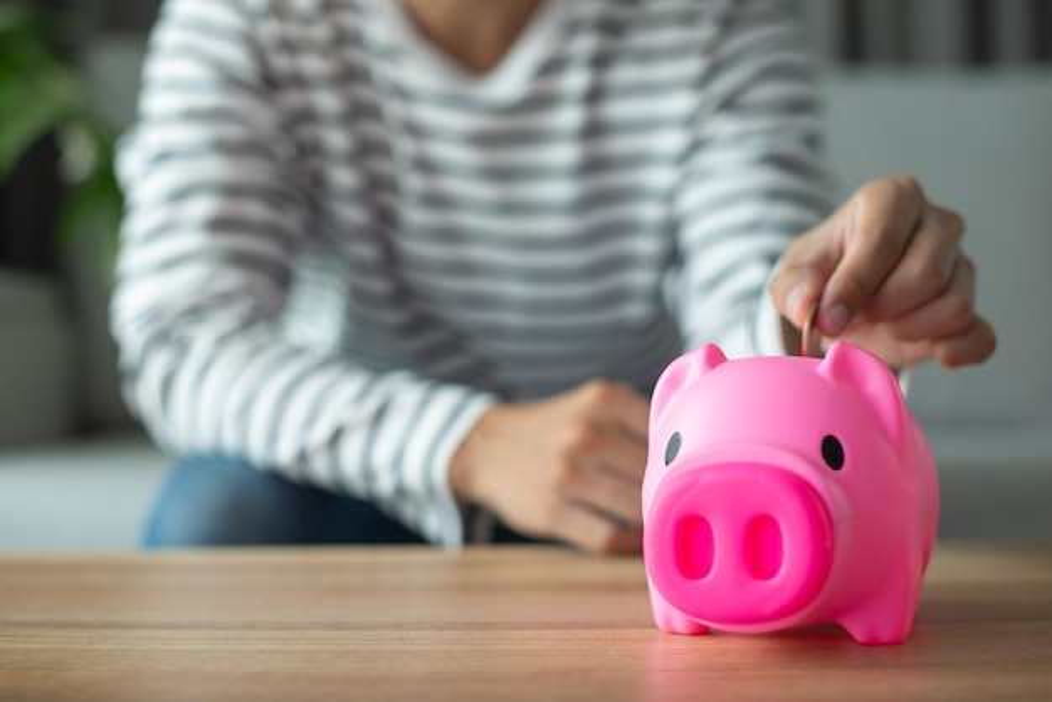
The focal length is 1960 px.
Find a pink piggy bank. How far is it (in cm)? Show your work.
Pixel: (785, 497)
Edges: (651, 427), (926, 565)
Size in the image = √((926 − 651)² + (565 − 427)²) = 308 px
Real size ≈ 11.2 cm
Distance from the camera = focal length × real size / size in the image = 1960 × 11.2 / 308 = 71.3 cm
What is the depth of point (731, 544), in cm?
69.6
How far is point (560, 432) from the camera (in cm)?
102.2
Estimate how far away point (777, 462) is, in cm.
69.3
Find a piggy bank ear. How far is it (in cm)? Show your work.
Pixel: (867, 383)
Edges: (832, 345), (903, 424)
Size in the image = √((903 − 832)² + (424 − 345)²) = 106 px
Real size ≈ 4.0 cm
Distance from the camera = focal length × real size / size in the image = 1960 × 4.0 / 106 = 74.0 cm
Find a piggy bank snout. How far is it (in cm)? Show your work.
Pixel: (738, 543)
Edges: (644, 534), (832, 551)
Size in the image = √((832 − 644)² + (551 − 534)²) = 189 px
Real size ≈ 6.7 cm
Distance from the camera = focal length × real size / size in the image = 1960 × 6.7 / 189 = 69.5 cm
